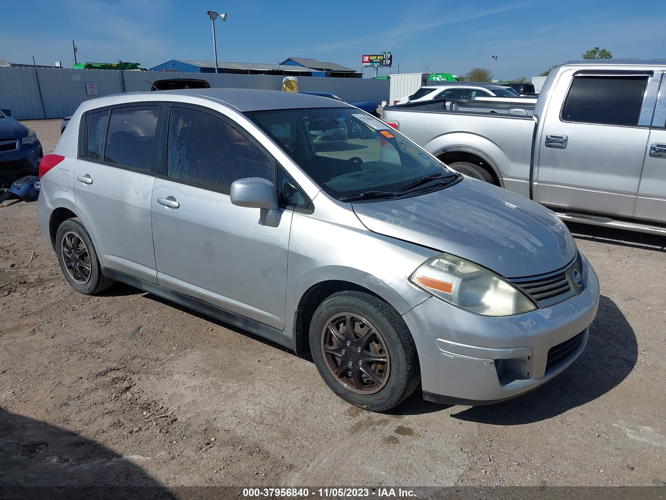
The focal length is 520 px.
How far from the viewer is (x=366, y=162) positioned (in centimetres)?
365

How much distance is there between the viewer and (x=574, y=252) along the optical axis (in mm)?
3230

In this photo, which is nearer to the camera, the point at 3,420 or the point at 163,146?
the point at 3,420

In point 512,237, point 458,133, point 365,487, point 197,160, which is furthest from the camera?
point 458,133

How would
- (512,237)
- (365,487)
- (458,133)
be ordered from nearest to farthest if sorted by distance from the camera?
(365,487) < (512,237) < (458,133)

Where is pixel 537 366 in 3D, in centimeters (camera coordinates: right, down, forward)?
(107, 61, 271)

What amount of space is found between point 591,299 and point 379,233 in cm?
135

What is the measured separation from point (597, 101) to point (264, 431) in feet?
17.1

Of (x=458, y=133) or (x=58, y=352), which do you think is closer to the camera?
(x=58, y=352)

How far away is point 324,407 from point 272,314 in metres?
0.66

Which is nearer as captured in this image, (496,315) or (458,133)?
(496,315)

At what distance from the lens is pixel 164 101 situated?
3.86 m

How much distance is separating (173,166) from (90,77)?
30.8 m

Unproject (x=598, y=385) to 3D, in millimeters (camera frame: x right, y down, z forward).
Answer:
(1719, 875, 3340)

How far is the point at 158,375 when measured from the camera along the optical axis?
3.52 meters

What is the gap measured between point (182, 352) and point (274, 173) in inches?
61.4

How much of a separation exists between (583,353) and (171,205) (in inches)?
123

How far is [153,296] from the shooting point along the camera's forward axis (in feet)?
15.8

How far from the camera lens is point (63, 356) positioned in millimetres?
3766

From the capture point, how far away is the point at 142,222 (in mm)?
3848

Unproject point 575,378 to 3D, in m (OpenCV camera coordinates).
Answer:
(1.60, 0.85, 3.40)

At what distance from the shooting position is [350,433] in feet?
9.48

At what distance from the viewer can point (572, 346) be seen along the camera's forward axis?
299 centimetres
